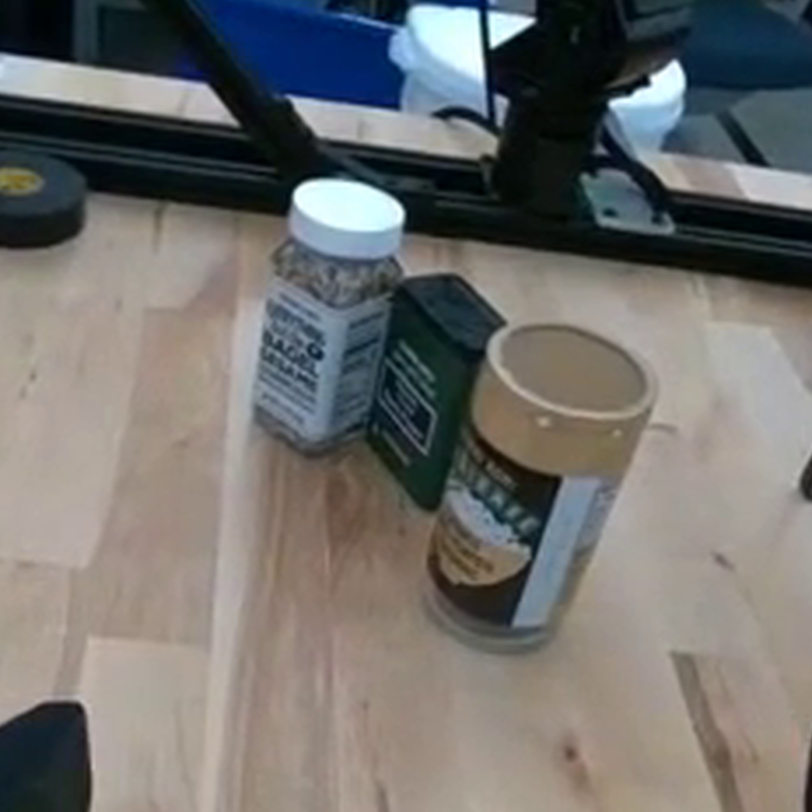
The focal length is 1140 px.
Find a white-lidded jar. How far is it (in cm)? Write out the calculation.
Location: (323, 334)
Endpoints: (296, 445), (356, 182)
Size in pixels = sqrt((356 - 296)^2 + (445 - 182)^2) = 270 px
True size: about 11.2 cm
Depth = focal length * true size / size in pixels = 1140 * 11.2 / 270 = 47.3 cm
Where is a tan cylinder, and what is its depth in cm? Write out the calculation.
Location: (565, 386)
Endpoints: (466, 639), (588, 334)
Size in pixels = sqrt((588 - 466)^2 + (639 - 334)^2) = 328 px
True size: about 11.9 cm
Depth = focal length * true size / size in pixels = 1140 * 11.9 / 328 = 41.4 cm
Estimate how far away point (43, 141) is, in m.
0.647
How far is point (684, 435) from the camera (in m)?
0.564
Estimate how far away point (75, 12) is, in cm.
234.8
